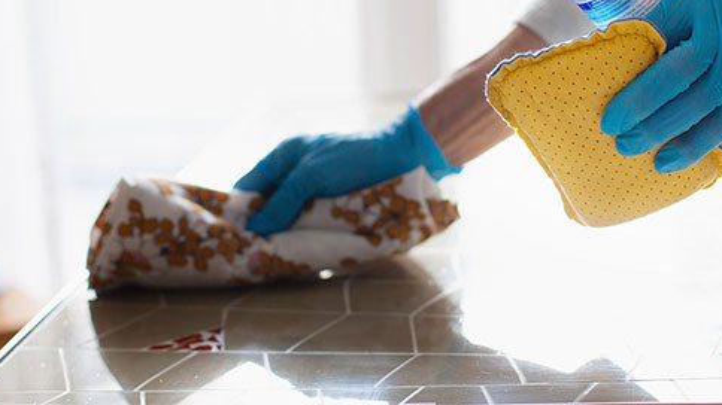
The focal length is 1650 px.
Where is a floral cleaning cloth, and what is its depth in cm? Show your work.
Pixel: (240, 255)
Edge pixels: (88, 249), (455, 216)
Size in the image = √((455 - 88)² + (249 - 216)²) = 368 px
Physical size ≈ 25.9 cm
Depth = focal length · physical size / size in the image = 1650 · 25.9 / 368 = 116.1 cm
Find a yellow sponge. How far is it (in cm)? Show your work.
Pixel: (575, 133)
Edge pixels: (539, 52), (652, 210)
Size in the image = √((652 - 539)² + (210 - 52)²) = 194 px
Physical size ≈ 11.7 cm
Depth = focal length · physical size / size in the image = 1650 · 11.7 / 194 = 99.5 cm
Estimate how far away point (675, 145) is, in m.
1.020
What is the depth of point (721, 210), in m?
1.264
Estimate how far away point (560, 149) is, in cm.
100.5
